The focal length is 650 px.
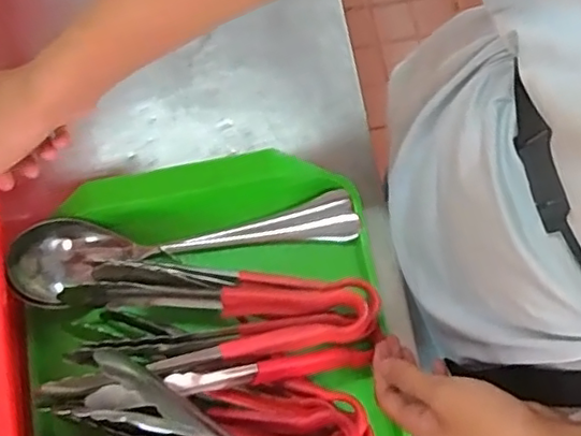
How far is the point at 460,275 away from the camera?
45.6 cm

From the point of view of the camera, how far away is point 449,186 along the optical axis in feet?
1.412

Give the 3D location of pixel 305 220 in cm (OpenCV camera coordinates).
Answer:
(1.3, 0.2, 57.6)

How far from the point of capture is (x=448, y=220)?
1.469ft

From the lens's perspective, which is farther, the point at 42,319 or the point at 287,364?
the point at 42,319

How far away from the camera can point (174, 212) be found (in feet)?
1.874

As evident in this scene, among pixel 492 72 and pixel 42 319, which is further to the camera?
pixel 42 319

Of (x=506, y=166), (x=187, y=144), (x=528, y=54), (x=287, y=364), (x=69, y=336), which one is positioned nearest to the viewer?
(x=528, y=54)

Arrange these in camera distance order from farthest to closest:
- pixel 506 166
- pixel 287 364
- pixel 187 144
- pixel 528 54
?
pixel 187 144
pixel 287 364
pixel 506 166
pixel 528 54

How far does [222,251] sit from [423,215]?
18.1cm

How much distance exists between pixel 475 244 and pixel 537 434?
124 mm

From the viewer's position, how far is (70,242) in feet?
1.732

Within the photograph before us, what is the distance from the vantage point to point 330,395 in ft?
1.604

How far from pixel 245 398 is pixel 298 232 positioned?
0.161 meters

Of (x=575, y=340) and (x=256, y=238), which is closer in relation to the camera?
(x=575, y=340)

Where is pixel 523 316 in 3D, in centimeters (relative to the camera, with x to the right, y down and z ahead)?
(14.4, 6.1, 40.1)

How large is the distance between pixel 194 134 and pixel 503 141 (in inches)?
12.54

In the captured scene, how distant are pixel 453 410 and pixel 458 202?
0.138 m

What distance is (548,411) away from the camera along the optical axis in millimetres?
429

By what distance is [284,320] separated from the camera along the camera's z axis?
50.2 cm

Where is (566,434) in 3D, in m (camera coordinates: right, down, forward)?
(0.169, 0.133, 0.396)

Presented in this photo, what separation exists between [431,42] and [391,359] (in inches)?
9.41

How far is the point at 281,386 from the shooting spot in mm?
486
